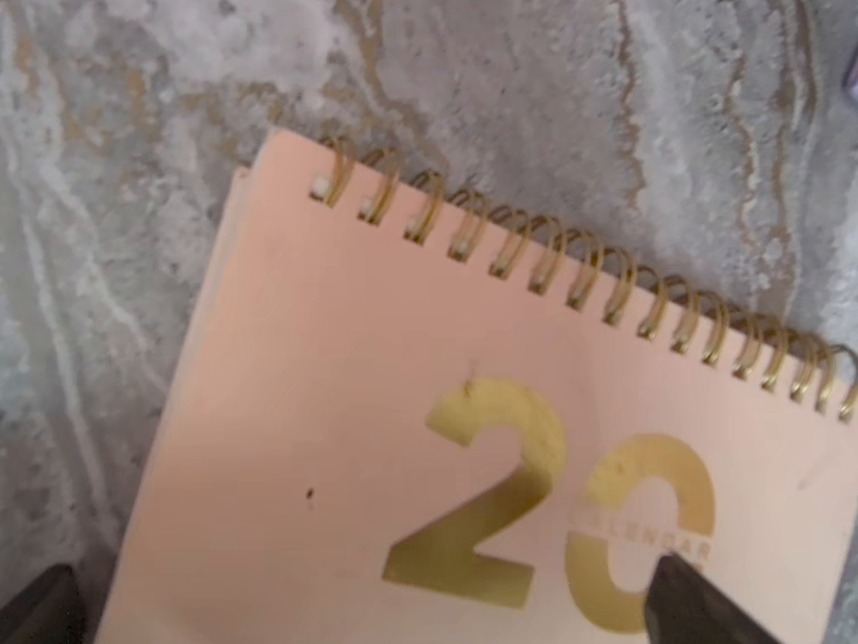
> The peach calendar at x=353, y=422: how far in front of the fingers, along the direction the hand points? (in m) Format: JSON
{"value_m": 0.011}
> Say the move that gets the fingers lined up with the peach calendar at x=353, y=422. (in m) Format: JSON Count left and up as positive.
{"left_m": 0.002, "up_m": 0.023}
